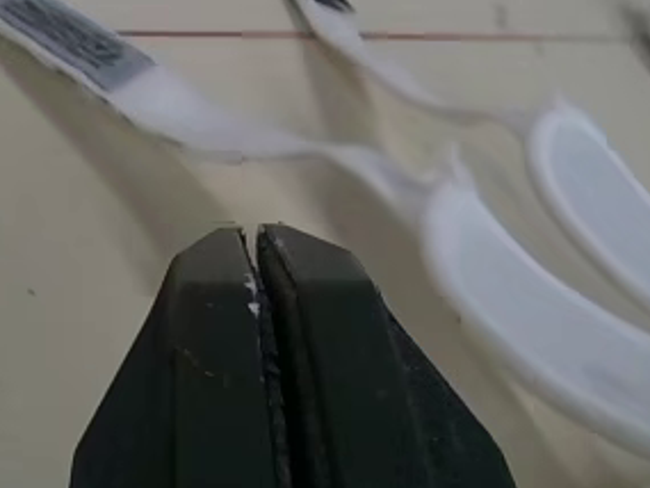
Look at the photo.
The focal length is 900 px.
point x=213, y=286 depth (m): 0.08
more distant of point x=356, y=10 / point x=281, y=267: point x=356, y=10
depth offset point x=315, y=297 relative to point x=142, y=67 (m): -0.12
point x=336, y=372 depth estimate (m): 0.07
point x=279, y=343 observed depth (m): 0.07
